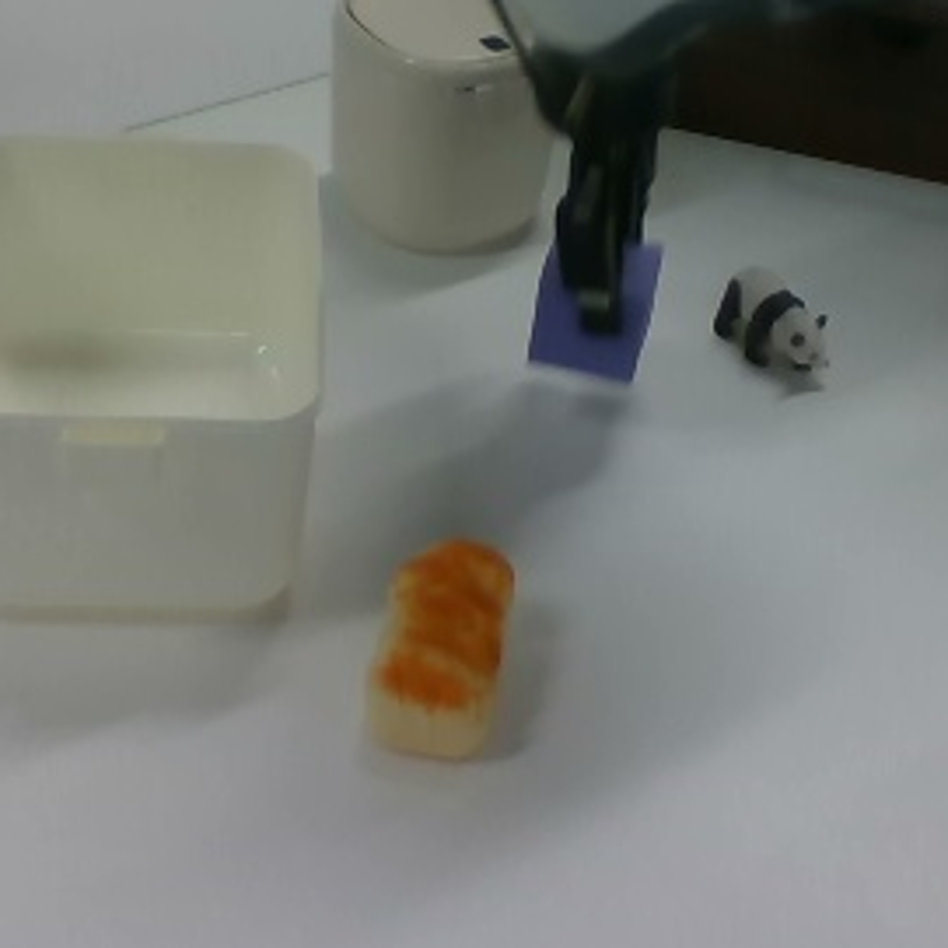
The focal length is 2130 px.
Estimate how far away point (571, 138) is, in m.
1.06
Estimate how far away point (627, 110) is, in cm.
104.9
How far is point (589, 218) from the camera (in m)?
1.05
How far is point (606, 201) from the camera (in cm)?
107.7
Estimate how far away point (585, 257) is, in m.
1.07
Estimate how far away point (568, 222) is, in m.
1.05
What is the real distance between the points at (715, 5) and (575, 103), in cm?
21.9
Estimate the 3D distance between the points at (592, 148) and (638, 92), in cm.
3.8
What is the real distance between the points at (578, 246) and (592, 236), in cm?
1.8
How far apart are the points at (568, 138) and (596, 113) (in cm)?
2.3
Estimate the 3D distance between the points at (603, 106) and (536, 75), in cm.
4.0
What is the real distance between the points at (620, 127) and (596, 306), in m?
0.11
